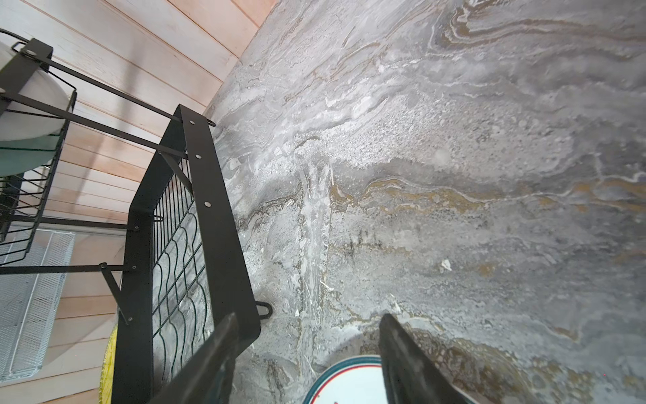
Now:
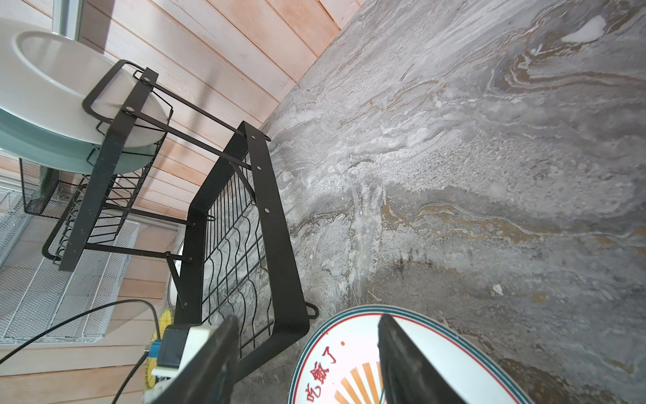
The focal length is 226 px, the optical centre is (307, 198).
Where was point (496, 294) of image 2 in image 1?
[445, 270]
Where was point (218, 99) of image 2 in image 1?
[149, 80]
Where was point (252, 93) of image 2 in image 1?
[189, 72]
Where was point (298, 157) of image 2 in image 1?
[245, 141]
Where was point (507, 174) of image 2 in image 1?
[451, 139]
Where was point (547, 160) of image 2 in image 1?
[489, 120]
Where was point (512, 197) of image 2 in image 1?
[456, 163]
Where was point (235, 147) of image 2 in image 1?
[173, 135]
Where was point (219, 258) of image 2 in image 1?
[167, 262]
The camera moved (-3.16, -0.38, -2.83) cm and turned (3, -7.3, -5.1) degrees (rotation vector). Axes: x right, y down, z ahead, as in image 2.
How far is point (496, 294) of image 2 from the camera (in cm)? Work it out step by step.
Same point in image 1: (445, 270)
Lens distortion: small
Corrected for the turn = (445, 270) rotated by (-3, 7.3, 5.1) degrees = (483, 306)
Disparity in x = 483 − 496 = -13 px
Pixels from centre = 483 − 307 = 176 px
Depth = (focal length × move right − pixels from centre × move ahead) / disparity = (226 × (-3.16) − 176 × (-2.83)) / (-13) = (-714.16 − (-498.08)) / (-13) = -216.08 / (-13) = 16.6 cm
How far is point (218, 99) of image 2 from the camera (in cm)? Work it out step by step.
Same point in image 1: (149, 80)
Lens distortion: small, but non-square pixels can throw off triangulation
Depth ≈ 55.7 cm
